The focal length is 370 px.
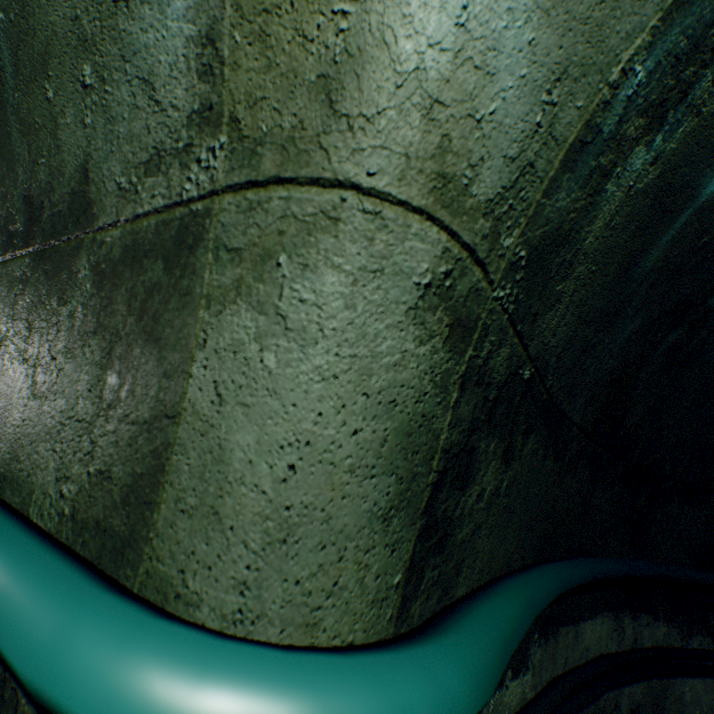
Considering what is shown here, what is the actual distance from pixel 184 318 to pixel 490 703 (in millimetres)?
1464

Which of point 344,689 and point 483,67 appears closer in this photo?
point 344,689

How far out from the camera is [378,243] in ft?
1.65

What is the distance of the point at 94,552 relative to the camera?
0.56 meters

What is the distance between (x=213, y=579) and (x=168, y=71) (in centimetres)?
83

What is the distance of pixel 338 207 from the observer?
0.50m

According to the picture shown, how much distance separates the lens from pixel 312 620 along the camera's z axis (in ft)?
1.49

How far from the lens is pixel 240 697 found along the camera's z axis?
0.35m

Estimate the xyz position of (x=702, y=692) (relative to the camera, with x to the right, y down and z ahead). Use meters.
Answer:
(2.41, 2.34, 2.52)

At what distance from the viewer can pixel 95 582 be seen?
18.0 inches

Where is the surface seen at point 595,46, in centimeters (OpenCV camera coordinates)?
(40, -52, 62)

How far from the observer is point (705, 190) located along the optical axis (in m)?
1.32

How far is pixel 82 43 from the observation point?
2.69ft

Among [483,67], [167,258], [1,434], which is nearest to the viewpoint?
[483,67]

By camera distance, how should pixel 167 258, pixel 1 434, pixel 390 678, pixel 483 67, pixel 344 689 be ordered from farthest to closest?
pixel 1 434
pixel 167 258
pixel 483 67
pixel 390 678
pixel 344 689

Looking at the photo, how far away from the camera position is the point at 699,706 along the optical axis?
2492mm

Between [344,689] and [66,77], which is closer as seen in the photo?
[344,689]

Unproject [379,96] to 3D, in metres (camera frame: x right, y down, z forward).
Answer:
(0.03, -0.35, 0.50)

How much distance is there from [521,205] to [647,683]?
130 inches

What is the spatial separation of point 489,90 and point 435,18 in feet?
0.38

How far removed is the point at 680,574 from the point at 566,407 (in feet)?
6.57

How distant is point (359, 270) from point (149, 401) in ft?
1.28

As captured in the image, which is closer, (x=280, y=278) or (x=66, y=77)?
(x=280, y=278)
